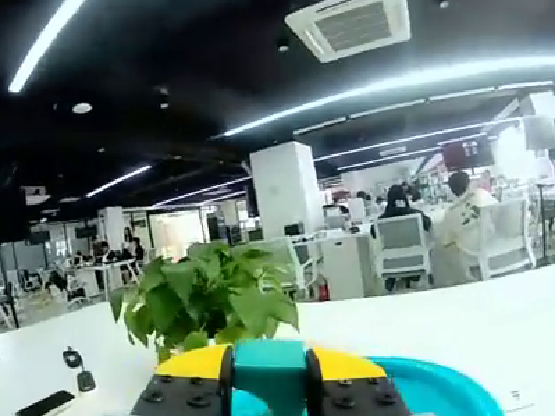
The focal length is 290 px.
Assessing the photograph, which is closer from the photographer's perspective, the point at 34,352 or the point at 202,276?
the point at 202,276

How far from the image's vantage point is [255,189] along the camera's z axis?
5.107 metres

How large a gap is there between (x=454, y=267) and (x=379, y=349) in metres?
2.056

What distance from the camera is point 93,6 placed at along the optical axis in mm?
1397

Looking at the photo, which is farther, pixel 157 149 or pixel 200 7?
pixel 157 149

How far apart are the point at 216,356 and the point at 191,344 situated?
1.232ft

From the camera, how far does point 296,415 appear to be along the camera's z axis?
99mm

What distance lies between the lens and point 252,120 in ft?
13.511

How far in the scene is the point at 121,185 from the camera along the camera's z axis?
5.033 meters

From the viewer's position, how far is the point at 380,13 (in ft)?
5.923

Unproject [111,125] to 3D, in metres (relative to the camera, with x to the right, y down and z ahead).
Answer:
(-2.088, -1.071, 3.199)

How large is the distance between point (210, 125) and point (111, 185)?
258.9 centimetres

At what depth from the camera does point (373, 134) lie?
5681 mm

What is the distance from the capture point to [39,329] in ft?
3.197

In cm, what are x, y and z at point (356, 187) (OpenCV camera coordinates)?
(156.5, -41.5, 562.7)

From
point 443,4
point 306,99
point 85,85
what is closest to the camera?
point 443,4

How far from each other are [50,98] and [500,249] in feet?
13.919

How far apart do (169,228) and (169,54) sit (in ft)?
11.728

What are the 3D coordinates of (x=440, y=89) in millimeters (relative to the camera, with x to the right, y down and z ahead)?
(2768, -2004, 4113)

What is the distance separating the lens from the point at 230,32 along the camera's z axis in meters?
2.174

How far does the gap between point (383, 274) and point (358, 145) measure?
3.779 metres

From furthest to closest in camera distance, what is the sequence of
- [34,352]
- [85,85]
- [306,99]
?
[306,99]
[85,85]
[34,352]

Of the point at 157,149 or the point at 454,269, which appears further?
the point at 157,149
